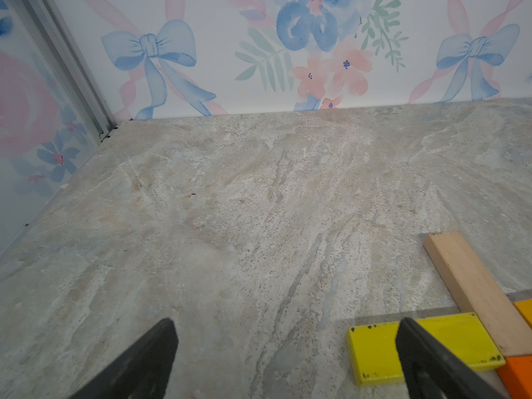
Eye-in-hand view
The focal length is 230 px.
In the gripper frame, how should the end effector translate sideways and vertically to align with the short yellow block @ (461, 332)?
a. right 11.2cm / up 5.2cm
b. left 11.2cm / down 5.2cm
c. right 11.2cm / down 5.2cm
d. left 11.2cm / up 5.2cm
c
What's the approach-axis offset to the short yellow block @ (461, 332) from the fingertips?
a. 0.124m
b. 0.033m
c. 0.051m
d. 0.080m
b
